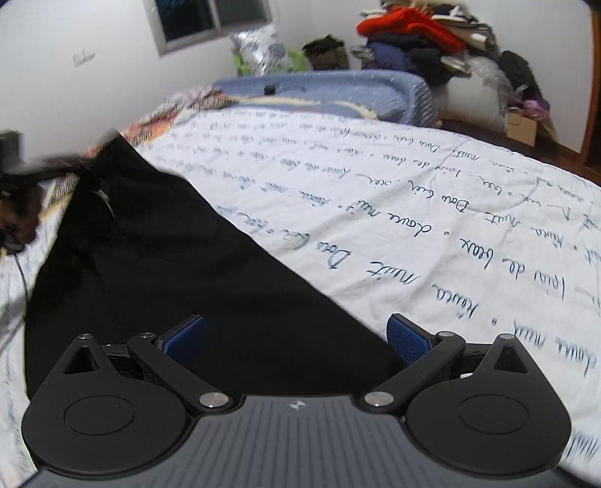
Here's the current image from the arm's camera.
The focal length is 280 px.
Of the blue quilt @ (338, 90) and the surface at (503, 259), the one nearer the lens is the surface at (503, 259).
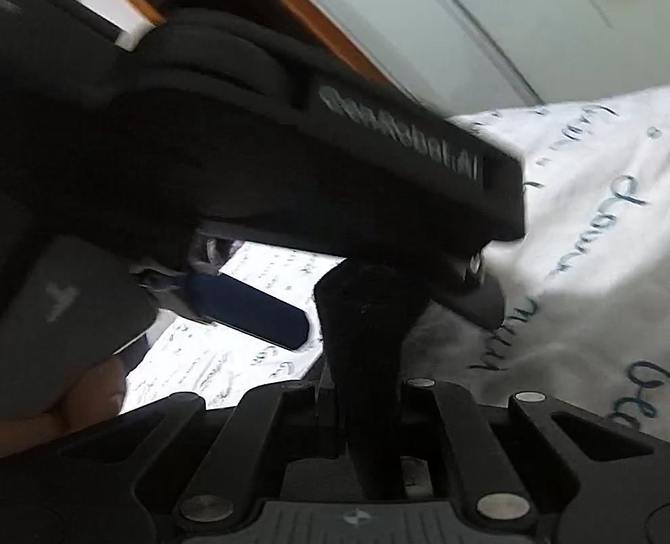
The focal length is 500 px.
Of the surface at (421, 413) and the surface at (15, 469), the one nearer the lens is the surface at (15, 469).
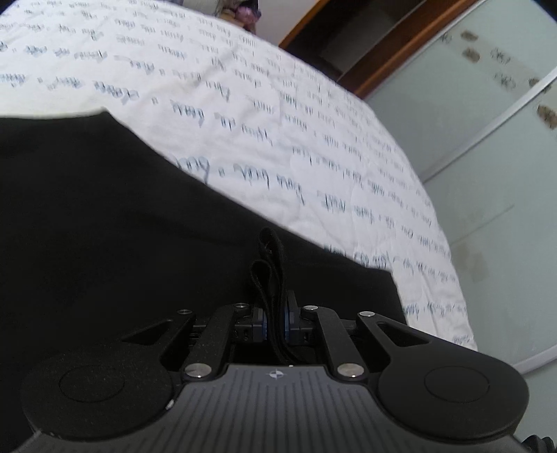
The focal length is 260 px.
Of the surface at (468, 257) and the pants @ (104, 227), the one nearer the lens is the pants @ (104, 227).
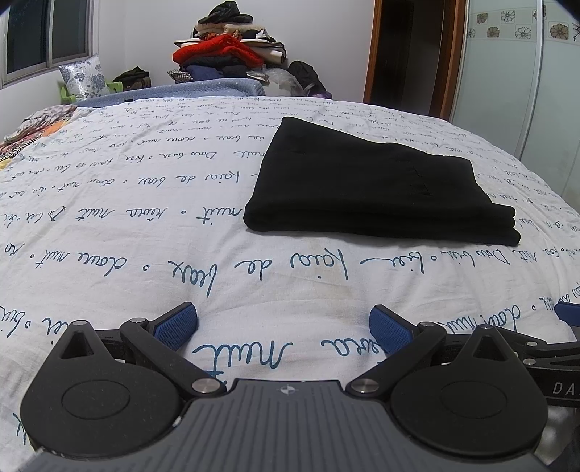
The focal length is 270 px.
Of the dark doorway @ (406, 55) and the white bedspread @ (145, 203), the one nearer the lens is the white bedspread.
